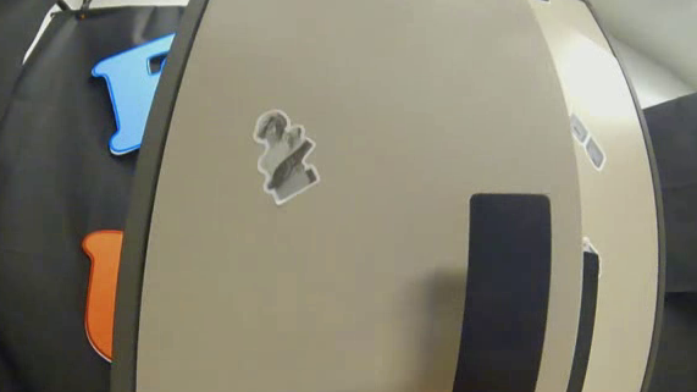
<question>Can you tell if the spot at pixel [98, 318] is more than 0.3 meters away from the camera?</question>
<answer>yep</answer>
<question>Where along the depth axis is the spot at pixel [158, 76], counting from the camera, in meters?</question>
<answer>0.724</answer>
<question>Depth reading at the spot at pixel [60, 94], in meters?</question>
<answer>0.627</answer>
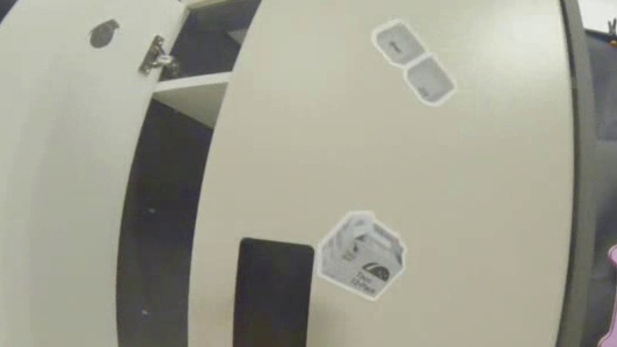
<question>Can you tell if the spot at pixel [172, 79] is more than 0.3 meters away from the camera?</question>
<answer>yep</answer>
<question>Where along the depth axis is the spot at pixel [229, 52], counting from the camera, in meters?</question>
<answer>0.601</answer>
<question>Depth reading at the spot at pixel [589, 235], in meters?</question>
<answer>0.218</answer>
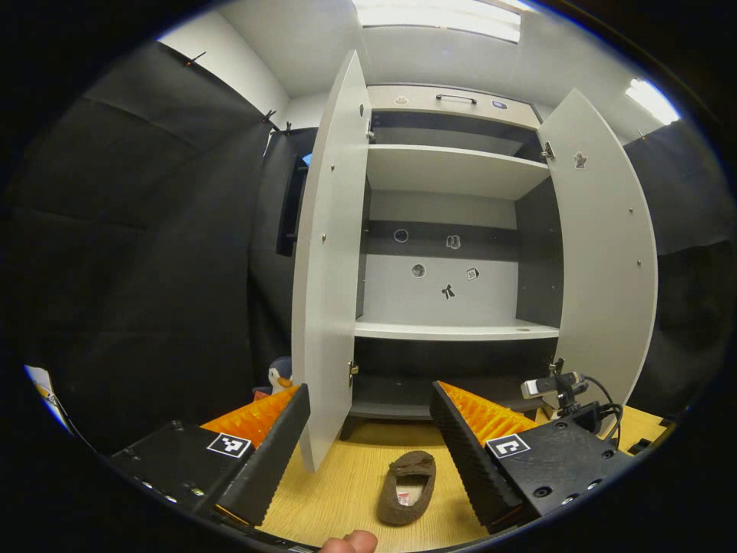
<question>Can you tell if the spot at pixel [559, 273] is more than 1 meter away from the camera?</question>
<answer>nope</answer>
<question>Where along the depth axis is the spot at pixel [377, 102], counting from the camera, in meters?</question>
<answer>0.494</answer>
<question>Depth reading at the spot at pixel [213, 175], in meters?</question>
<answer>0.640</answer>
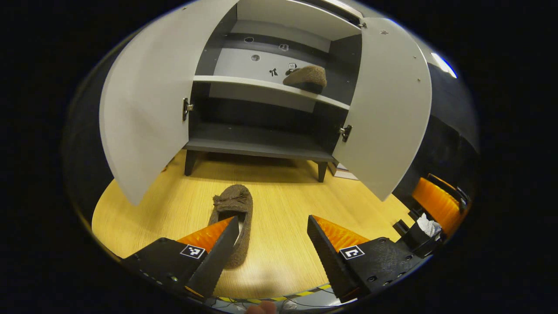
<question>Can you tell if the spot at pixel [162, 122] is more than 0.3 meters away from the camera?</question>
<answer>nope</answer>
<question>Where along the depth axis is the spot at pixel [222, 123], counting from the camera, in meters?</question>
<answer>0.496</answer>
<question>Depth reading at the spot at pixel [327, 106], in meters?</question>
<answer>0.479</answer>
